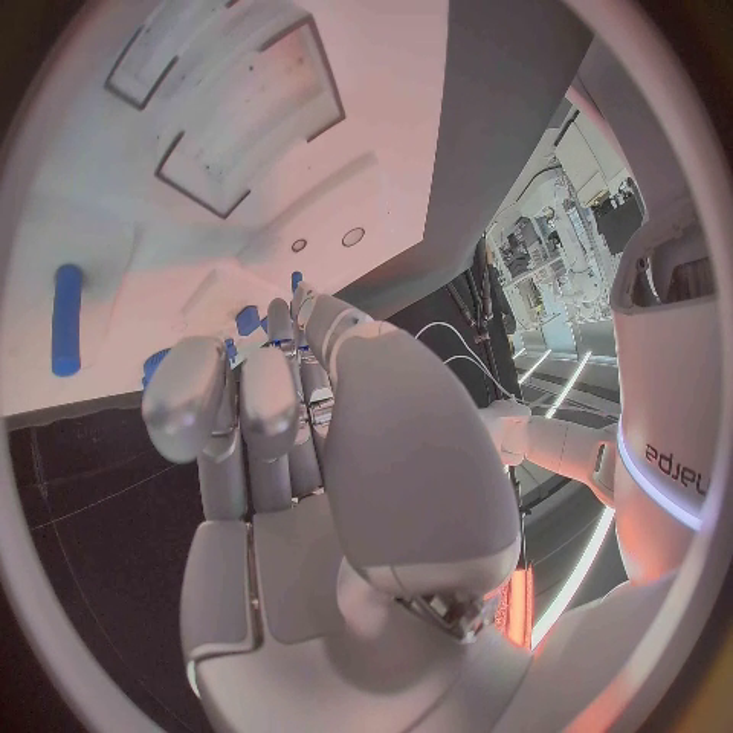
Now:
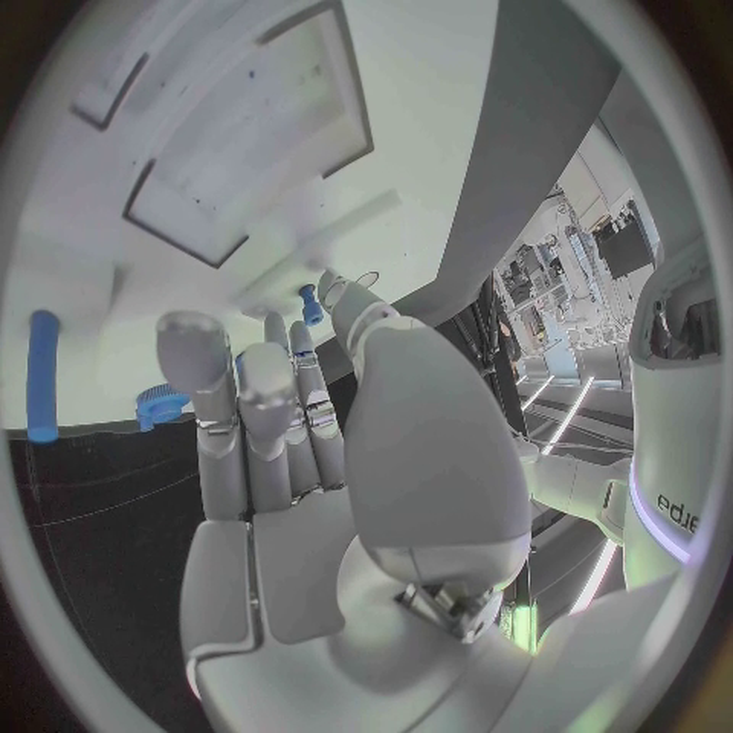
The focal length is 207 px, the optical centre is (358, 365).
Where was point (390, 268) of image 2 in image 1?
[374, 225]
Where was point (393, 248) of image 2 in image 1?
[376, 205]
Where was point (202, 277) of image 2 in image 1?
[211, 230]
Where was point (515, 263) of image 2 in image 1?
[513, 235]
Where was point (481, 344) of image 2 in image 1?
[475, 311]
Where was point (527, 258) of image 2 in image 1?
[525, 231]
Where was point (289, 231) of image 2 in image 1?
[282, 189]
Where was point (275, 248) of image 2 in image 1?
[271, 205]
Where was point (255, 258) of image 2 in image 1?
[254, 215]
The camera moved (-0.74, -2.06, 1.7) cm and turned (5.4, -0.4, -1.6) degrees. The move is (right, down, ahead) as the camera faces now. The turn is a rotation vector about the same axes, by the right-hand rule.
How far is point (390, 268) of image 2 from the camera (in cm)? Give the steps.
Same point in image 1: (374, 225)
Lens distortion: too large to triangulate
Depth: about 17.0 cm
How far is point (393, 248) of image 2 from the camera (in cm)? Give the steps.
Same point in image 1: (376, 205)
Lens distortion: too large to triangulate
Depth: about 14.4 cm
